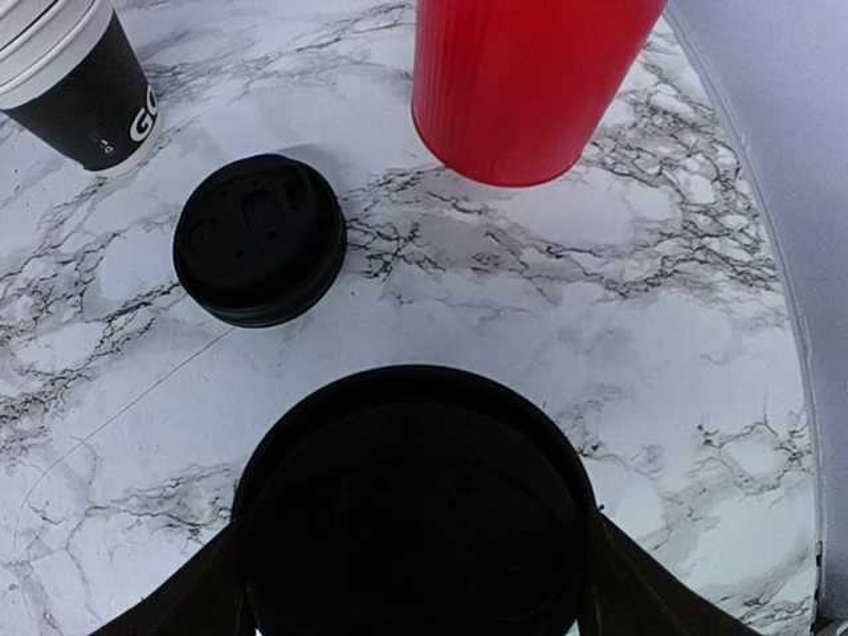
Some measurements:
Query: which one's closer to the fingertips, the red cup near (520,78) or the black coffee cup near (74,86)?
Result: The red cup.
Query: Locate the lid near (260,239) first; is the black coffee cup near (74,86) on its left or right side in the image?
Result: Left.
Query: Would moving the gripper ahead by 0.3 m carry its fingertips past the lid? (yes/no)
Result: Yes.
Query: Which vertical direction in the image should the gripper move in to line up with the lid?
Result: Up.
